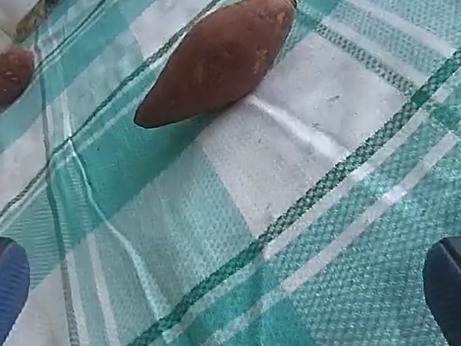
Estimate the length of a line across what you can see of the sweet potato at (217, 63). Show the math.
Actual size ≈ 4.0 cm
Edges: (184, 37), (252, 90)
Size in pixels = √((252 - 184)² + (90 - 37)²) = 86 px
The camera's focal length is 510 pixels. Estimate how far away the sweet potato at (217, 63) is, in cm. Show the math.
Distance = focal length · actual size / size in pixels = 510 · 4.0 / 86 = 23.7 cm
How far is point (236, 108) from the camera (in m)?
0.240
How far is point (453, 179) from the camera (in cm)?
14.7
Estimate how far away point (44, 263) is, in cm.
26.4
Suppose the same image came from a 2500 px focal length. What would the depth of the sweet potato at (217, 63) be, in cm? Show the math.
Distance = focal length · actual size / size in pixels = 2500 · 4.0 / 86 = 116.3 cm
